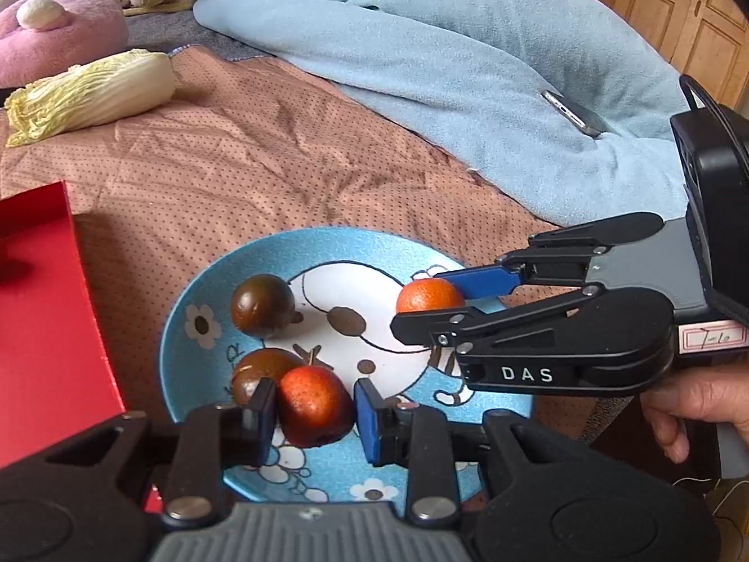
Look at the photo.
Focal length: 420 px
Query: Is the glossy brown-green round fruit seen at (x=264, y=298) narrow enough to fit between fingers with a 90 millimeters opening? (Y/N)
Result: Y
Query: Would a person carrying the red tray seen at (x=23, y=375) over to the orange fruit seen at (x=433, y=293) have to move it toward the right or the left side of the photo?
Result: Right
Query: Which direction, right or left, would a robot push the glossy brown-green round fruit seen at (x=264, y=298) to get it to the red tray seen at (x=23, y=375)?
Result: Left
